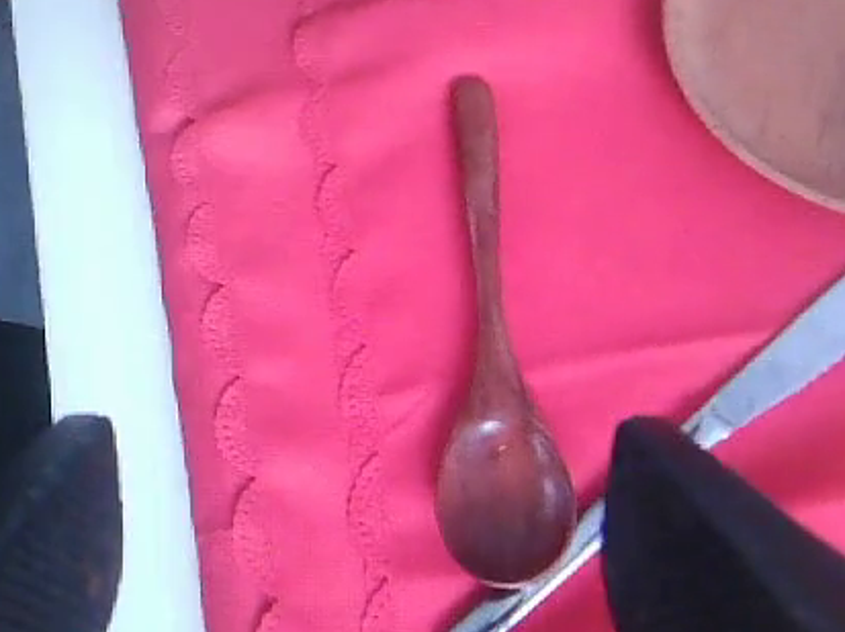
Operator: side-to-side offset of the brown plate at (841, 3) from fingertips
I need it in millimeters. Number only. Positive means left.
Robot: -176
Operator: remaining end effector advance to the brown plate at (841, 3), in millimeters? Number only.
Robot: 266
